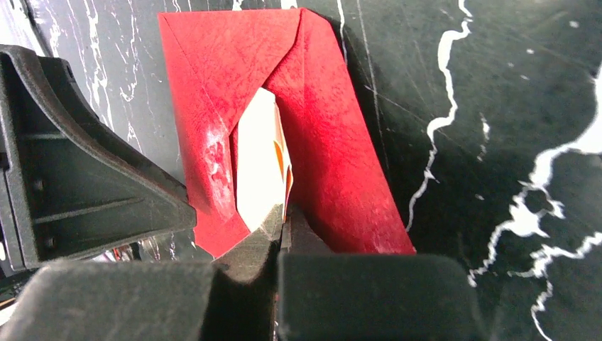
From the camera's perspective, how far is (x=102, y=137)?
0.197 meters

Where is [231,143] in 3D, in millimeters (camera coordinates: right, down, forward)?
(-38, -16, 168)

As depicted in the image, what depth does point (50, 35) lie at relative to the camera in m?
0.334

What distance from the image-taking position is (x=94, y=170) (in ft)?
0.514

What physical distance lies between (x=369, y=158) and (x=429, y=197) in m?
0.024

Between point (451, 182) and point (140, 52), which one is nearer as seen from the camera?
point (451, 182)

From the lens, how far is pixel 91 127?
193mm

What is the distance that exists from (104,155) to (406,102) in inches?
5.68

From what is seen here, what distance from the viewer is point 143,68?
0.695 ft

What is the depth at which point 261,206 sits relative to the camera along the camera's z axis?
0.165 meters

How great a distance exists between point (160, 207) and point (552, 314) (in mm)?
182

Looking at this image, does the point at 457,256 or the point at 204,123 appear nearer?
the point at 457,256

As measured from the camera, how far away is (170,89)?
19.0 centimetres

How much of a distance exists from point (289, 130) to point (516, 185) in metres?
0.086

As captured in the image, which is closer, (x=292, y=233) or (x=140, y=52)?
(x=292, y=233)

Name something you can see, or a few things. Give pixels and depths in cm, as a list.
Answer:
- envelope (334, 157): 12.4 cm

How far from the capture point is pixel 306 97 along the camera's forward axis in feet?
0.404

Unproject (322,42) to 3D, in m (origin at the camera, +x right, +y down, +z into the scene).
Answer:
(0.008, -0.047, 0.109)
